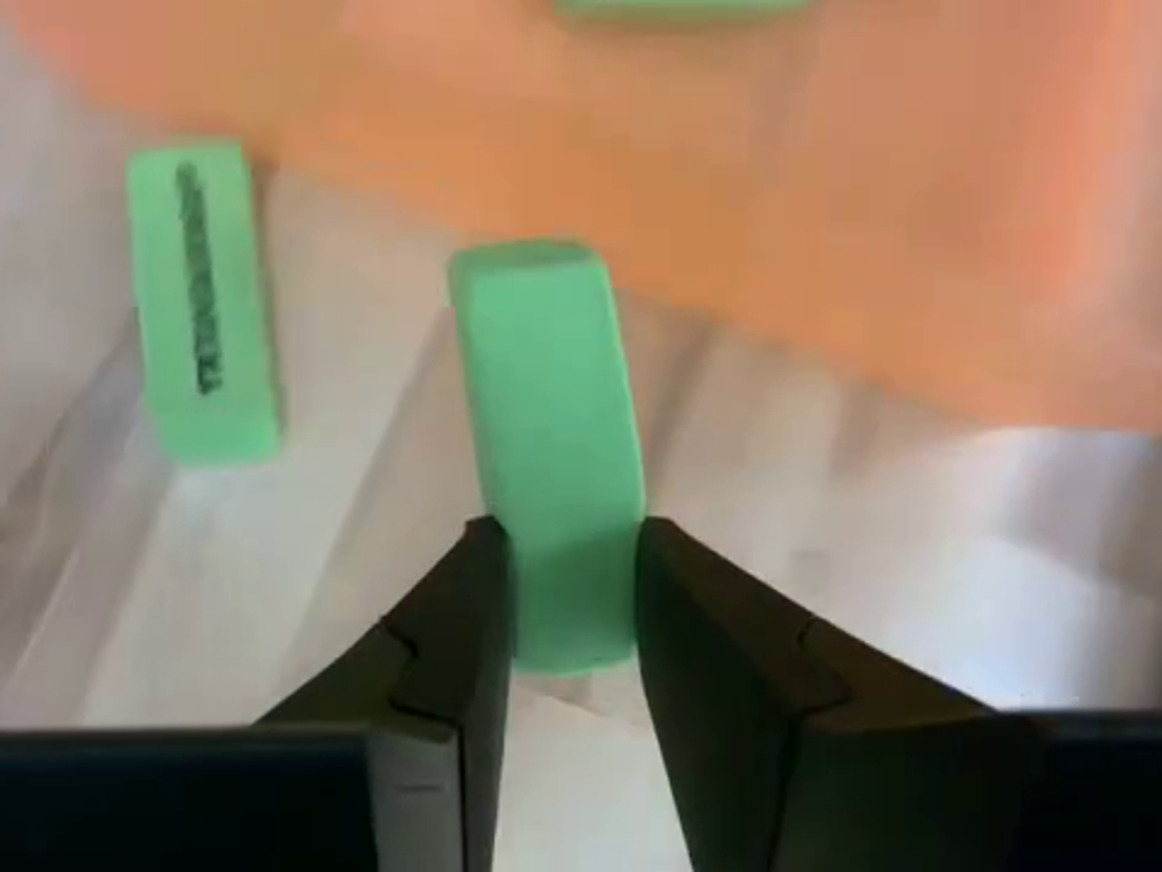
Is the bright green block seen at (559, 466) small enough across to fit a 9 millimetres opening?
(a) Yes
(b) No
b

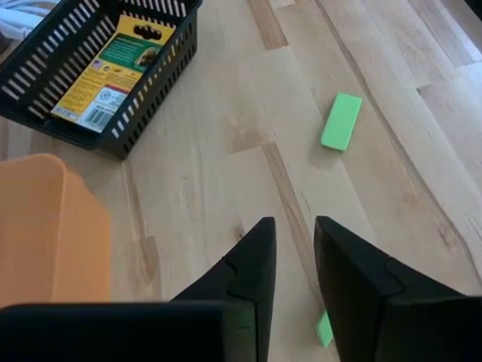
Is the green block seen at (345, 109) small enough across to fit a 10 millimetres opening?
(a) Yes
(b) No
b

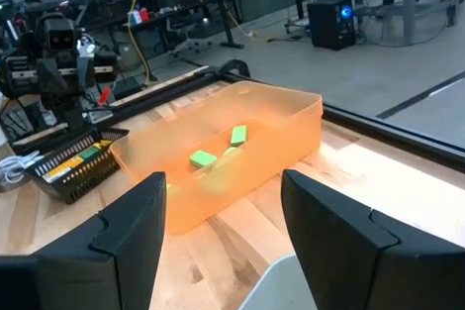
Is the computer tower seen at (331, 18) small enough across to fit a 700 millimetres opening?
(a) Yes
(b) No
a

